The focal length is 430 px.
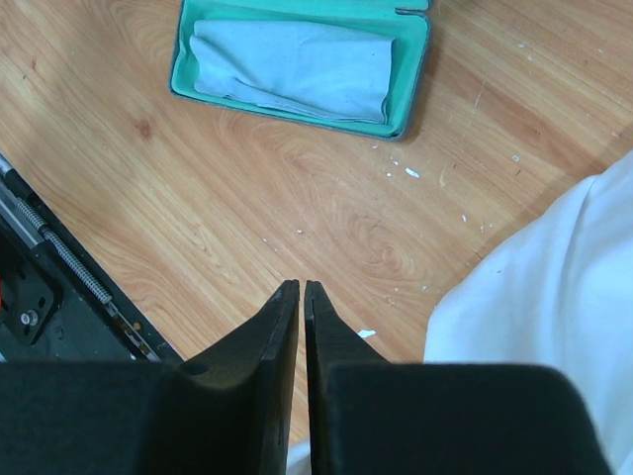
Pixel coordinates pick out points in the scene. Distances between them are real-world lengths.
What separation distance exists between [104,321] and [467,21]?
0.339 m

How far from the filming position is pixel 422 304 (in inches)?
9.71

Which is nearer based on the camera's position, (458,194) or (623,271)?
(623,271)

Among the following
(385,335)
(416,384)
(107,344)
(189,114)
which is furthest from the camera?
(107,344)

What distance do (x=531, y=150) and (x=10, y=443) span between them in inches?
9.31

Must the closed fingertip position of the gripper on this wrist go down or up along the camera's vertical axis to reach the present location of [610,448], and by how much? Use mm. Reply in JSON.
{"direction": "down", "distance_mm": 57}

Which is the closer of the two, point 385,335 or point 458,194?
point 458,194

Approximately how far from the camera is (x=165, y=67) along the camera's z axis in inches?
11.79

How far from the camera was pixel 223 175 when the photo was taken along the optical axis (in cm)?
29.0

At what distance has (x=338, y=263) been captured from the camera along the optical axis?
26.4cm

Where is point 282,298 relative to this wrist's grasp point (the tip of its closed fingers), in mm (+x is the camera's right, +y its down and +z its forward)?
(-5, -1, -27)

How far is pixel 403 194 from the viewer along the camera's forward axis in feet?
0.802

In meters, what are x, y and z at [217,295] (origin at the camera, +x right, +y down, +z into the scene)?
(-0.070, 0.041, 0.302)

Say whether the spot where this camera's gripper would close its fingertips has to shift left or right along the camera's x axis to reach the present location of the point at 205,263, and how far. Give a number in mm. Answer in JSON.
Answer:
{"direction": "left", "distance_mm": 74}

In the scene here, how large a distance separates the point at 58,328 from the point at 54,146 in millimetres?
154

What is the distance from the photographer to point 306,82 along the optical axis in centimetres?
25.3

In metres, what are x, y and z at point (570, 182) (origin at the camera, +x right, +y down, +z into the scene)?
(0.128, -0.028, 0.212)

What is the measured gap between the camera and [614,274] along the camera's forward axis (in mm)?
152

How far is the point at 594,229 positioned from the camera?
0.170 meters

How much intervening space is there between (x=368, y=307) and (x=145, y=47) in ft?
0.790

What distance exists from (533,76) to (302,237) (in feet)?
0.512

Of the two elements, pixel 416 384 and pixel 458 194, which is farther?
pixel 458 194

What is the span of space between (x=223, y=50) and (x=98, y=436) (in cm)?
27.7

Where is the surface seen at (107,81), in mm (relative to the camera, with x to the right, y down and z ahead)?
(-159, -118, 321)

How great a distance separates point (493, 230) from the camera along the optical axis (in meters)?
0.228

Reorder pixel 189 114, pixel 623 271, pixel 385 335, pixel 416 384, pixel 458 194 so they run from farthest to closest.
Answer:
pixel 189 114, pixel 385 335, pixel 458 194, pixel 623 271, pixel 416 384

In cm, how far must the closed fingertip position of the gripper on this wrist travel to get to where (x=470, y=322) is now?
10.1
